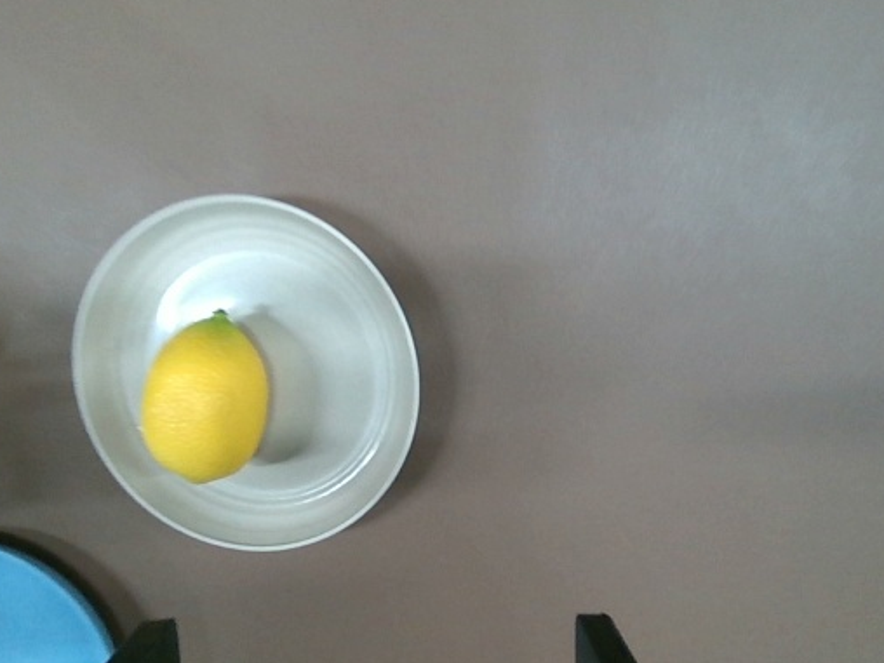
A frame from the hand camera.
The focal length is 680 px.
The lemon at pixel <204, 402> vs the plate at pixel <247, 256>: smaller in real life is the lemon.
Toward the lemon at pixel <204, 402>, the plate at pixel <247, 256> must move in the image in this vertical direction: down.
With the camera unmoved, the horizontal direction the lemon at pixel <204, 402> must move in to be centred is right.
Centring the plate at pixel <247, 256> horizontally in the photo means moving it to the right.
